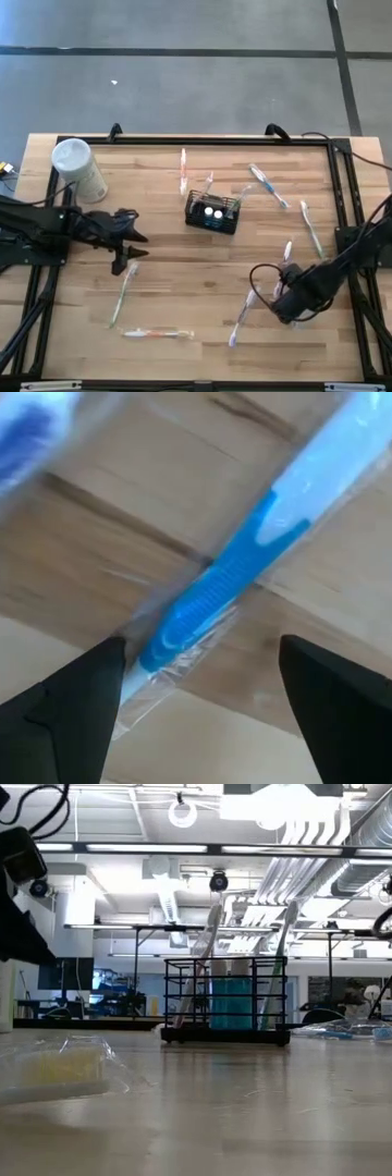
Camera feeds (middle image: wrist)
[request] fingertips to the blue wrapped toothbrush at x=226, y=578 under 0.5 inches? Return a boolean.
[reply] false
